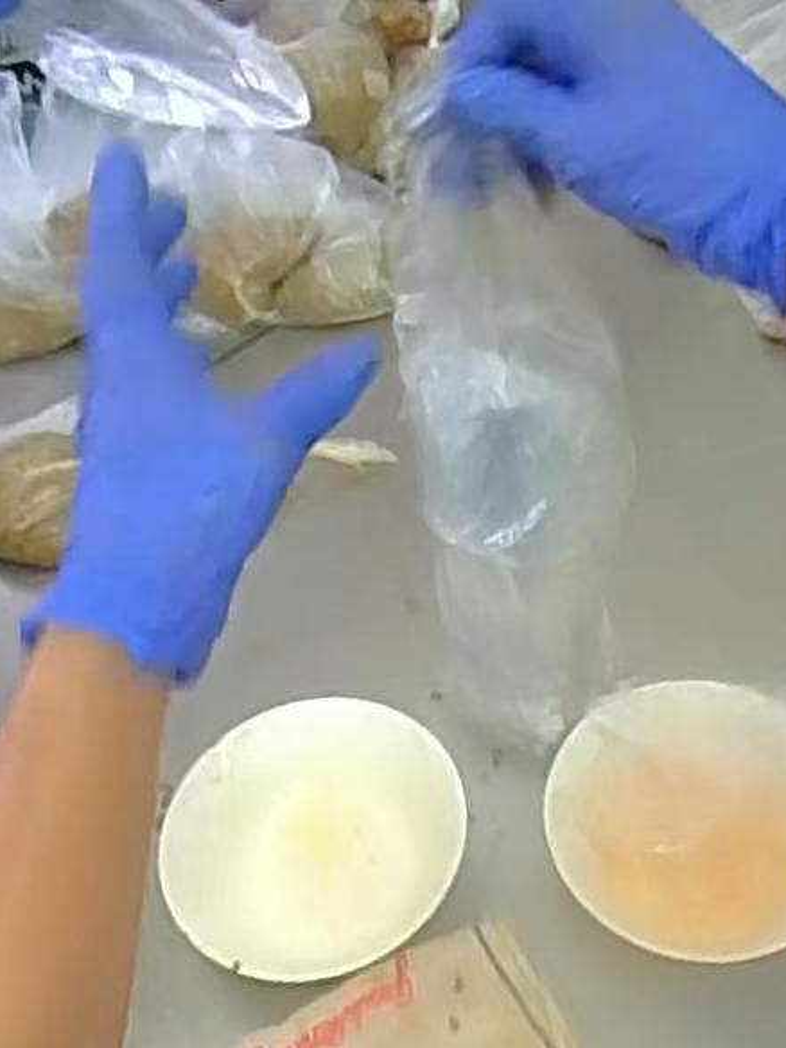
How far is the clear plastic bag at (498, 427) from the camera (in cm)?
51.5
